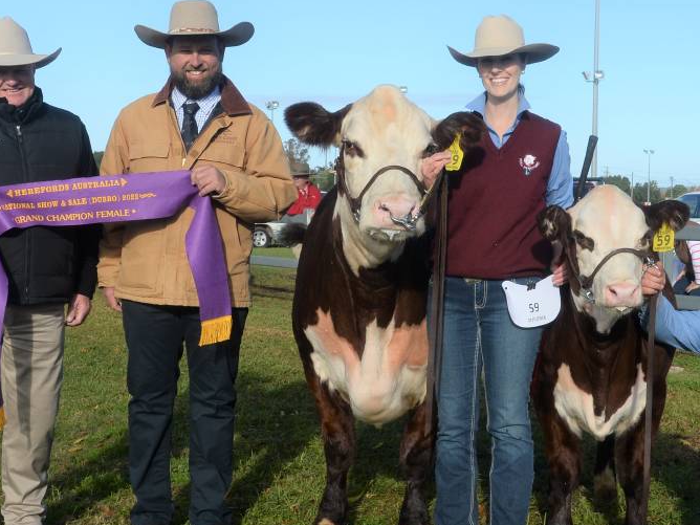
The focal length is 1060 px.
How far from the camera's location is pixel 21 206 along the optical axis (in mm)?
4621

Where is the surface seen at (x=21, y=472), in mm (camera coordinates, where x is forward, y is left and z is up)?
(4845, 1447, -929)

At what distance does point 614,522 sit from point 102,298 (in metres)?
13.2

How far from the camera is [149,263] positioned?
4.77 metres

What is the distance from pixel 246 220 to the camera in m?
4.89

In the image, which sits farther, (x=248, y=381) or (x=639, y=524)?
(x=248, y=381)

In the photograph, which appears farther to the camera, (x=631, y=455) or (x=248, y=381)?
(x=248, y=381)

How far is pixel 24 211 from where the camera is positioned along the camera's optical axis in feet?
15.2

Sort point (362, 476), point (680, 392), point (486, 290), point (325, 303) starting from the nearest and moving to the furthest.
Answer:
point (486, 290) < point (325, 303) < point (362, 476) < point (680, 392)

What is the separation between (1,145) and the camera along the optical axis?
187 inches

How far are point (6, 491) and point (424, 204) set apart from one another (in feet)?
7.56

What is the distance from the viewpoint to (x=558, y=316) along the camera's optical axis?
4.67 m

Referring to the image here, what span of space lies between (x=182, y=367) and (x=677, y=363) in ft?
16.1

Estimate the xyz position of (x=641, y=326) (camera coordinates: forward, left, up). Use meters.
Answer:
(4.65, -1.31, -0.29)

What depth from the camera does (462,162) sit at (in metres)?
4.32

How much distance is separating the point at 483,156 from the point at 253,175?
115cm

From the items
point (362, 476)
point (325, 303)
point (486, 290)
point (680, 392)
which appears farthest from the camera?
point (680, 392)

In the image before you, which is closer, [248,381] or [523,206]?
[523,206]

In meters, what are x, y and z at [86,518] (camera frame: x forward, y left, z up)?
(5.29, 1.27, -1.25)

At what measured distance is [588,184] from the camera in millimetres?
5642

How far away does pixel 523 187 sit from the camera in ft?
14.1

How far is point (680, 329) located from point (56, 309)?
109 inches

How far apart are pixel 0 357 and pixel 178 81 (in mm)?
1430
